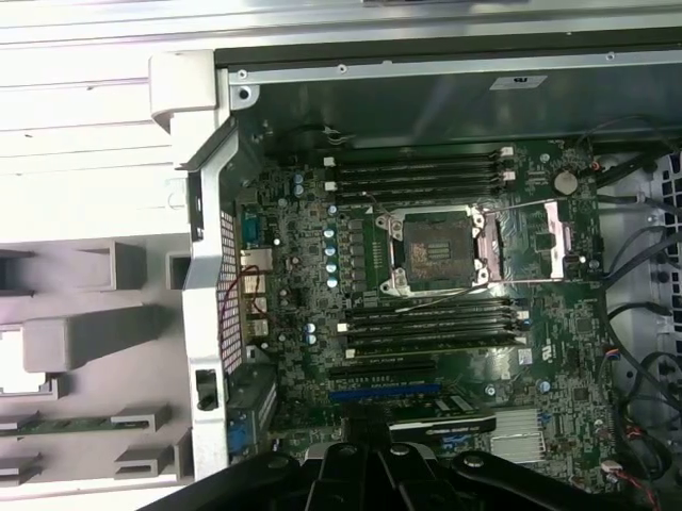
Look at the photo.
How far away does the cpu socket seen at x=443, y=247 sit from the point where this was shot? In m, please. 0.358
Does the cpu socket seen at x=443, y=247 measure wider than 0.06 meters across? Yep
